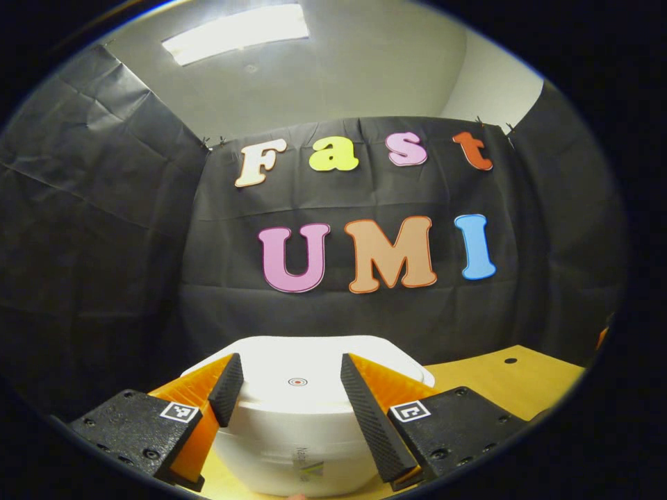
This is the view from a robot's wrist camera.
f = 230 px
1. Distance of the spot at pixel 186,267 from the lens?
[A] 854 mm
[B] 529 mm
[A]
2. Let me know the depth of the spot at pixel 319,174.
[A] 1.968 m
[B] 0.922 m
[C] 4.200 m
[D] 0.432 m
[B]
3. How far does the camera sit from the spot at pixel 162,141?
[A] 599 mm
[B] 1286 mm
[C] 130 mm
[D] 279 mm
[A]
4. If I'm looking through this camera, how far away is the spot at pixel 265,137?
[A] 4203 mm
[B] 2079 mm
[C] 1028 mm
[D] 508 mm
[C]
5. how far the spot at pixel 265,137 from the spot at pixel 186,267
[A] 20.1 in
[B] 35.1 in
[B]
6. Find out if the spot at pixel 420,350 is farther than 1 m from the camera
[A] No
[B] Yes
[A]
